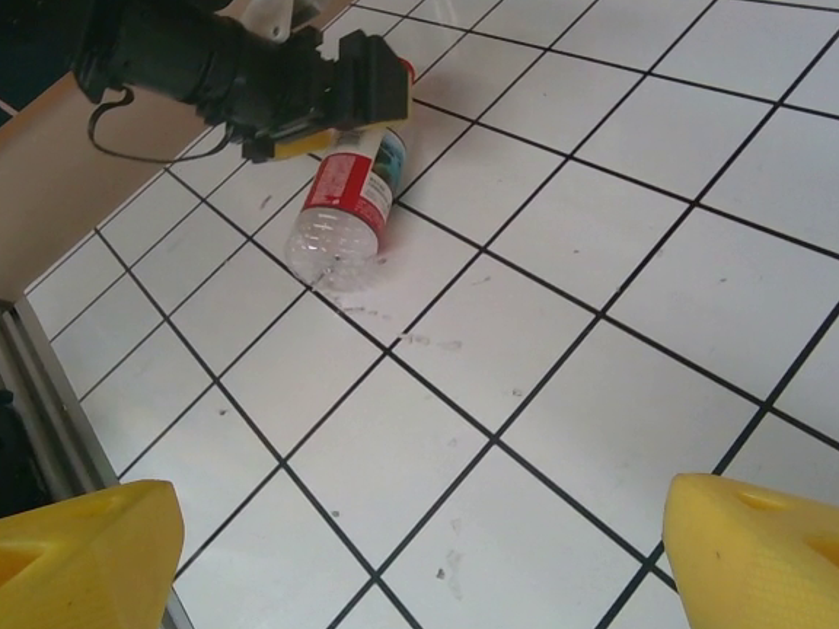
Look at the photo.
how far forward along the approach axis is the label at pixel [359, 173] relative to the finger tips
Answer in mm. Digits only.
345
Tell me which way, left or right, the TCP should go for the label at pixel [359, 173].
left
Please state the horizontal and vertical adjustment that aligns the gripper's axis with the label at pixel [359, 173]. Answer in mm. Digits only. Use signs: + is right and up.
-40, -35
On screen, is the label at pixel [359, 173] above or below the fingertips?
above
